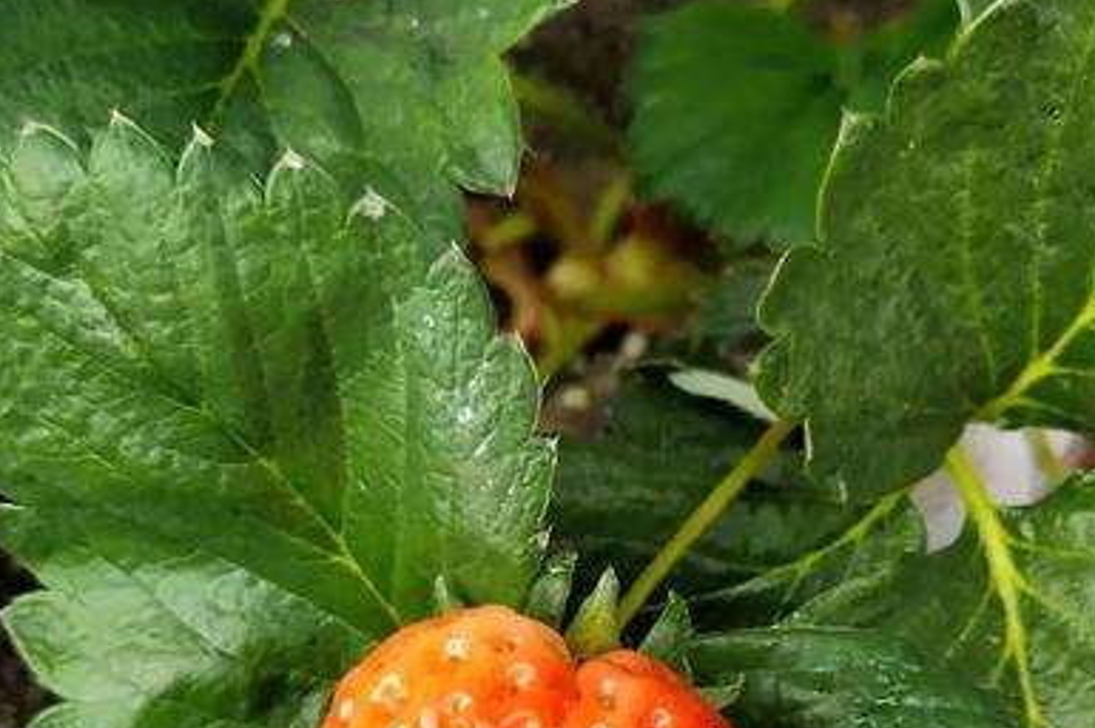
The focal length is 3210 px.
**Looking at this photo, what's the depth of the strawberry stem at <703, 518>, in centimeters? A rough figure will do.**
28 cm.

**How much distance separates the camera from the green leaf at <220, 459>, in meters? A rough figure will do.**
0.26 m.

